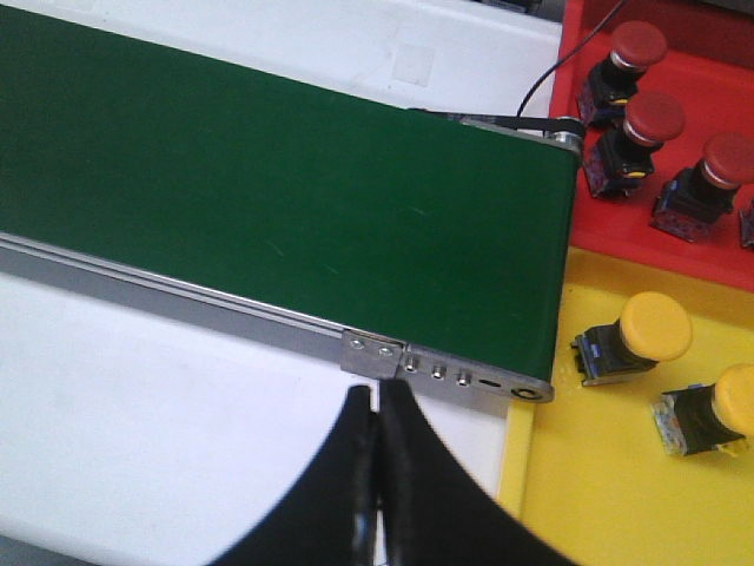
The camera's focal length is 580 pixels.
Prompt: The red button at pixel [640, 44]'s position minus the fingertip position, in camera axes x right, y down, z forward, units of cm: what is it?
Response: (17.7, -18.3, 27.8)

